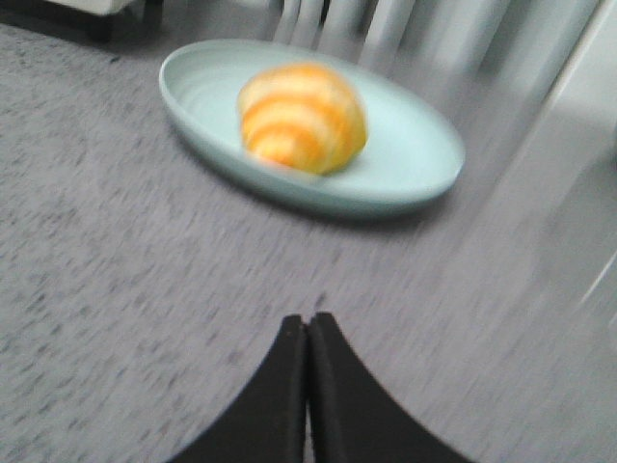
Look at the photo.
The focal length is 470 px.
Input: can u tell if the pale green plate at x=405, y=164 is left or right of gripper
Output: Right
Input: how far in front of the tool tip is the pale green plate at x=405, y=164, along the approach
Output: 23.0 centimetres
